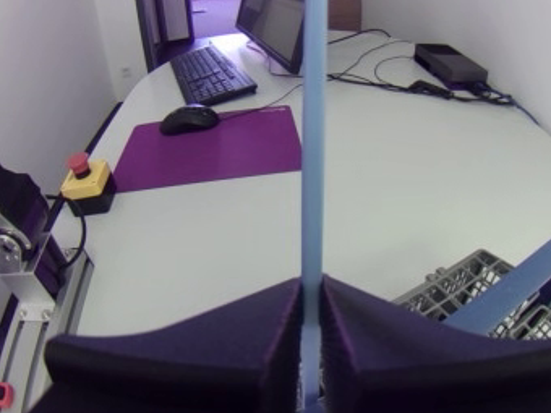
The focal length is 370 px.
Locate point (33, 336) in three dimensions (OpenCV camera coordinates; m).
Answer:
(-0.278, 0.148, 0.334)

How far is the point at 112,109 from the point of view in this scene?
2678 mm

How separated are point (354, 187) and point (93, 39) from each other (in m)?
2.53

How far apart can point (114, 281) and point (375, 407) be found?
1.537 feet

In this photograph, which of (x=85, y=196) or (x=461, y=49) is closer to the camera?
(x=85, y=196)

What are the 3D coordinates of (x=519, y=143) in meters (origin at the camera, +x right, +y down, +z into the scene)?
(0.489, -0.125, 0.619)

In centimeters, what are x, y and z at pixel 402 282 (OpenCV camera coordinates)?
(14.8, 9.1, 40.9)

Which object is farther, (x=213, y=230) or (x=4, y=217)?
(x=213, y=230)

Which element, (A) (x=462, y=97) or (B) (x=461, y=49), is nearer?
(A) (x=462, y=97)

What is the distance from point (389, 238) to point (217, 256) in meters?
0.22

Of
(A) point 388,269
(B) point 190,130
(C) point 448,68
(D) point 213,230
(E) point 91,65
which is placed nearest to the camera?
(A) point 388,269

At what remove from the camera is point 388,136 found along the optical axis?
661 mm

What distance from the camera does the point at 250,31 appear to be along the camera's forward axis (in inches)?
41.34

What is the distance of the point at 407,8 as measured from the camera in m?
1.28

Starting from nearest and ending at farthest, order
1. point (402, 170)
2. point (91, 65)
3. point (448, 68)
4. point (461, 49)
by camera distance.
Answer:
point (402, 170)
point (448, 68)
point (461, 49)
point (91, 65)

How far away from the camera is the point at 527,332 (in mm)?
215

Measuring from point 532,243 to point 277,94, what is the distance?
63.1 cm

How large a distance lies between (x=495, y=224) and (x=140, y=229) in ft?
1.69

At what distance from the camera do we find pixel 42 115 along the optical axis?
174.0 centimetres

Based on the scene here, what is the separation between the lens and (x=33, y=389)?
0.29 metres

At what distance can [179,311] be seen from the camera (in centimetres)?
40.6

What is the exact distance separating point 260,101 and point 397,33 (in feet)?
3.26

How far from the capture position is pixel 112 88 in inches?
104.57
